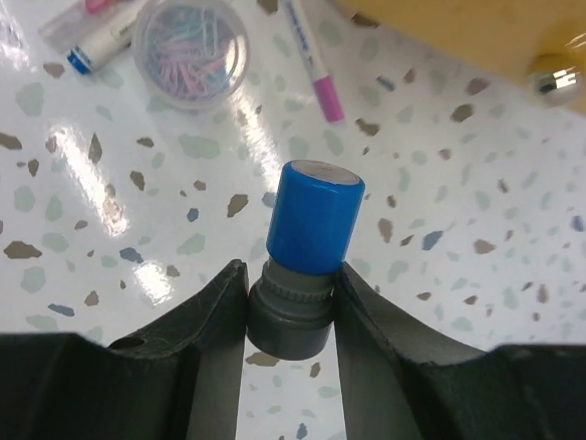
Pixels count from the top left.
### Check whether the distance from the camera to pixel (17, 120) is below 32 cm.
yes

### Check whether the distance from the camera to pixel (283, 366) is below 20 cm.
no

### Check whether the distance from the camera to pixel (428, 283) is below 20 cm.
no

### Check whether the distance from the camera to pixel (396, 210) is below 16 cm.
no

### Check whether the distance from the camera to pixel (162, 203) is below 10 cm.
no

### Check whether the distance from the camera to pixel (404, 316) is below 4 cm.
no

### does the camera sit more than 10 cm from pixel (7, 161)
yes

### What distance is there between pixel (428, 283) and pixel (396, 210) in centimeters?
7.3

